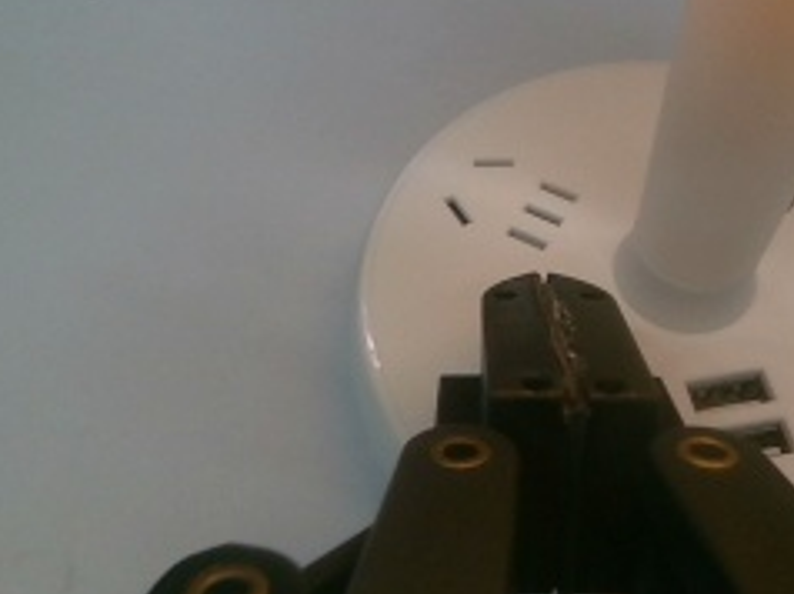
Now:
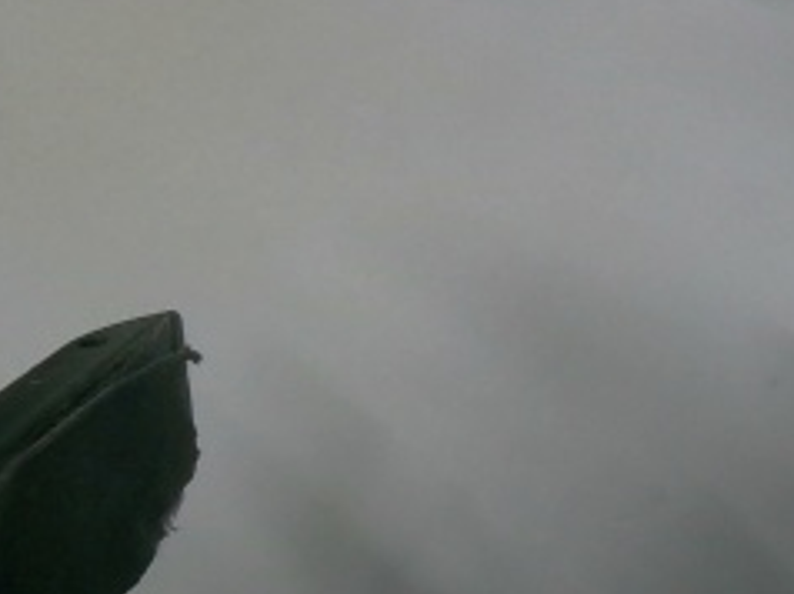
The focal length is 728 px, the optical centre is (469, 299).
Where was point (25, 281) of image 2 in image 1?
out of view
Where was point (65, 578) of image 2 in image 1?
on the gripper
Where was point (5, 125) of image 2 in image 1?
out of view
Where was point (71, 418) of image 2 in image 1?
on the gripper
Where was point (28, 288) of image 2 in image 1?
out of view
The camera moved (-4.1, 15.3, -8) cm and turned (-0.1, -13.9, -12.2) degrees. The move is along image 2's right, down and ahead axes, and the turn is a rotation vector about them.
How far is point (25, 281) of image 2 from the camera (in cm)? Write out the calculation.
In image 1: out of view, so can't triangulate
Depth by eye ~ 16.4 cm
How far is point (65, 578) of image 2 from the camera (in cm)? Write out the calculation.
In image 1: it moves with the camera, so can't triangulate
Depth by eye ~ 6.5 cm
